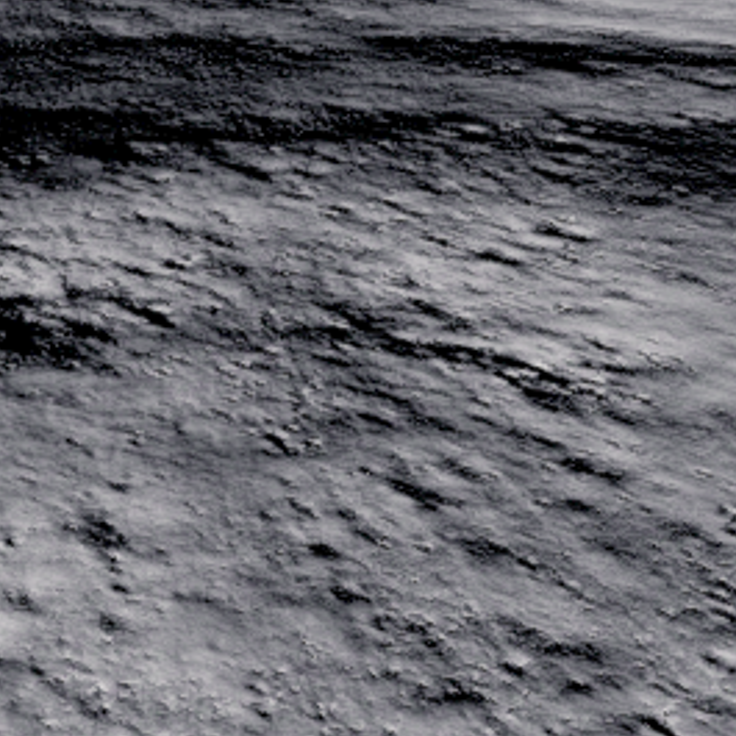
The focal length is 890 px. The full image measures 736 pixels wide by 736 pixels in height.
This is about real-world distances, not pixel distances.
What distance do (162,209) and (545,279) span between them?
12445 mm

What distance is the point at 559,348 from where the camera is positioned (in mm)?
19521

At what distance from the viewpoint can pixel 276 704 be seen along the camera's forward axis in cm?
964

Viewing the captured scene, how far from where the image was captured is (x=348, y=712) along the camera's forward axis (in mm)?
9586

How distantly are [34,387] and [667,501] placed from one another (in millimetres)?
11860

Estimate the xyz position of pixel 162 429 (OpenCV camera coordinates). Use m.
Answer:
(-3.75, 1.15, 15.79)

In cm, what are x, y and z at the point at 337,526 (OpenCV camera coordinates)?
(-48, 240, 1307)

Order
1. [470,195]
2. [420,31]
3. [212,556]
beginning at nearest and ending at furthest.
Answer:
[212,556] → [470,195] → [420,31]

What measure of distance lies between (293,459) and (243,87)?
32335 mm

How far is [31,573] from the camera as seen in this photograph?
11.7 metres

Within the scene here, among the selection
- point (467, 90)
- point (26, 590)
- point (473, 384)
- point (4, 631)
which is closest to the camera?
point (4, 631)

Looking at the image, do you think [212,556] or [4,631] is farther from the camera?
[212,556]

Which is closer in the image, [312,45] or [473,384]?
[473,384]

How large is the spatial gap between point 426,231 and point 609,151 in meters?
11.5

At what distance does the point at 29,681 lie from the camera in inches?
383

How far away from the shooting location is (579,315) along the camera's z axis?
21.3 m

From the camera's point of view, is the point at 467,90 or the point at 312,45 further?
the point at 312,45

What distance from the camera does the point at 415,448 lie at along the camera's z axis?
50.4ft

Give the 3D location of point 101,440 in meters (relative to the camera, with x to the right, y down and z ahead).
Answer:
(-4.76, 1.31, 15.37)

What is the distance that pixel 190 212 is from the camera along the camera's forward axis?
1114 inches

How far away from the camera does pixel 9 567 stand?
38.8 ft

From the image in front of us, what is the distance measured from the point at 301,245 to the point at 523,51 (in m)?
29.6

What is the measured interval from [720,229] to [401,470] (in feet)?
56.8
